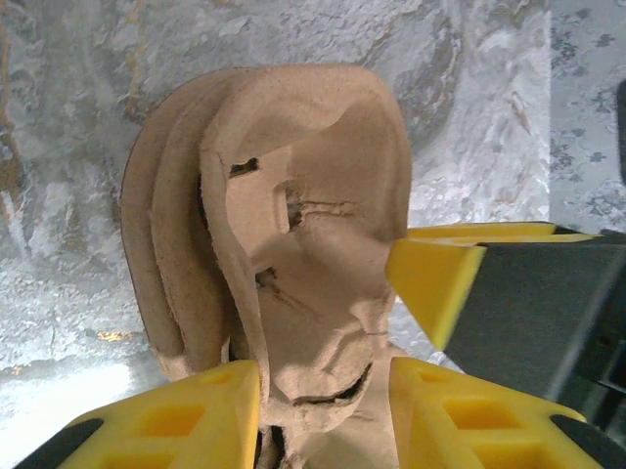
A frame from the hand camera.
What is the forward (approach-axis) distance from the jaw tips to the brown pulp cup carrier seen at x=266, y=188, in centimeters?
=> around 8 cm
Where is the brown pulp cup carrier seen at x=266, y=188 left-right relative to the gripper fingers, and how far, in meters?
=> left: 0.02 m
